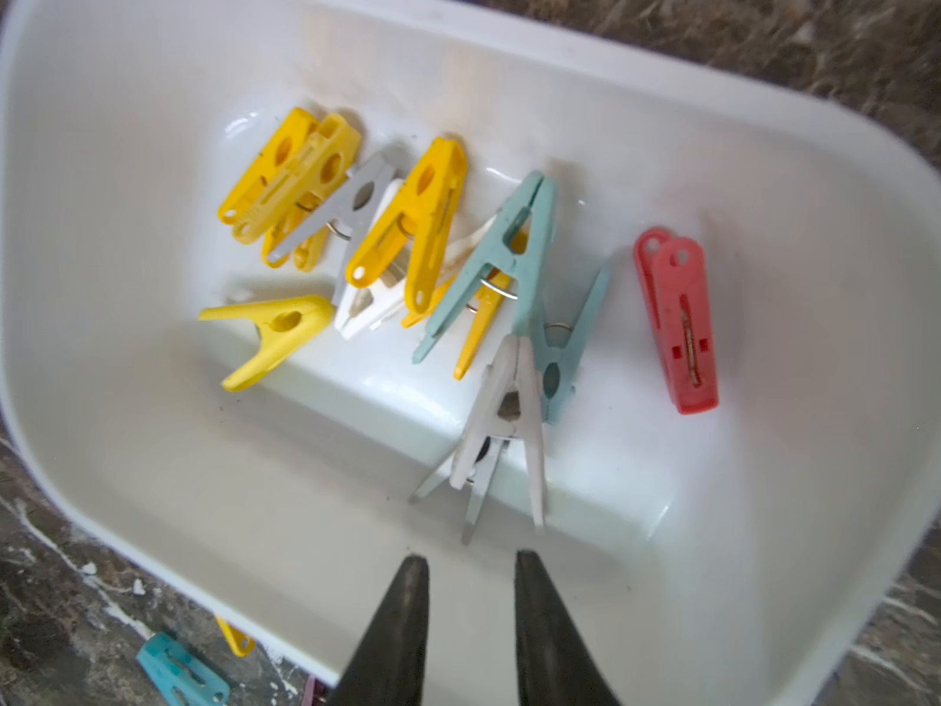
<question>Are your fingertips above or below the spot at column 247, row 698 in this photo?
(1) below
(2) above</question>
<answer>(2)</answer>
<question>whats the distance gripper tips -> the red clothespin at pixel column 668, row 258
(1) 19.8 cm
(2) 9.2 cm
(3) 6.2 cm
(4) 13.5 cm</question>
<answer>(2)</answer>
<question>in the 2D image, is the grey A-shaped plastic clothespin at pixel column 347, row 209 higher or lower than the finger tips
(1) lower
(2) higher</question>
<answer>(2)</answer>
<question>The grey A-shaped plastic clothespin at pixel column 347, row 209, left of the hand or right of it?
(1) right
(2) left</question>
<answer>(2)</answer>
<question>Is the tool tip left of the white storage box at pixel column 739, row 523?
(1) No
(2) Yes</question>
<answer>(2)</answer>
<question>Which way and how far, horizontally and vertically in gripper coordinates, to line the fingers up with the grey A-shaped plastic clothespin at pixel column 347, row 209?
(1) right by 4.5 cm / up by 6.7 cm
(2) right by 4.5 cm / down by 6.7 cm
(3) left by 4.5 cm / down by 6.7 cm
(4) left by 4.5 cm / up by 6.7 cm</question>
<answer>(4)</answer>
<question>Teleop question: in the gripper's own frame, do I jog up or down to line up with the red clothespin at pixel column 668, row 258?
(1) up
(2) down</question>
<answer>(1)</answer>
